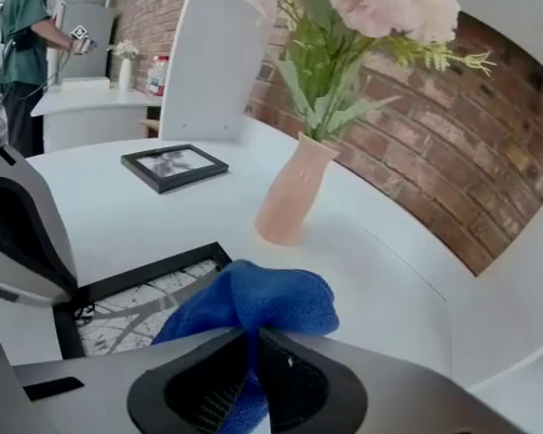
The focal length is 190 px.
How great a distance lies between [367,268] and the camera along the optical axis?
281 mm

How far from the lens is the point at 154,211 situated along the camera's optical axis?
20.1 cm

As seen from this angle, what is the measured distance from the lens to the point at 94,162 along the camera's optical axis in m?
0.23

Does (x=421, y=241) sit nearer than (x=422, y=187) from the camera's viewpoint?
Yes

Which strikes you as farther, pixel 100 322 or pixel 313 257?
pixel 313 257

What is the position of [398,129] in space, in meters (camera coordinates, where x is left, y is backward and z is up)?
(-0.286, -0.372, 0.200)

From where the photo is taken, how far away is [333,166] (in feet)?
1.35

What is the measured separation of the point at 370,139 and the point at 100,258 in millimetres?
531

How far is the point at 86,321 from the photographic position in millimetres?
81

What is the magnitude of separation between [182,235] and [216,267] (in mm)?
61

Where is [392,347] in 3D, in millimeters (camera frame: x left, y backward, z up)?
(-149, -176, -151)

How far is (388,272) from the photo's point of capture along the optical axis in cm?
30.0

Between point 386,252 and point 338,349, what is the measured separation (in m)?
0.35

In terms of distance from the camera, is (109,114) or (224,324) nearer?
(224,324)

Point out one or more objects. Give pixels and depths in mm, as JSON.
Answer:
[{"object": "blue cloth", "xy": [269, 298], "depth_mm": 104}]

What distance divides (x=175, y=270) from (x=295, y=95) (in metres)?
0.17

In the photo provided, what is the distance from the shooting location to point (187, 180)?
0.880ft

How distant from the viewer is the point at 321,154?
0.18 meters
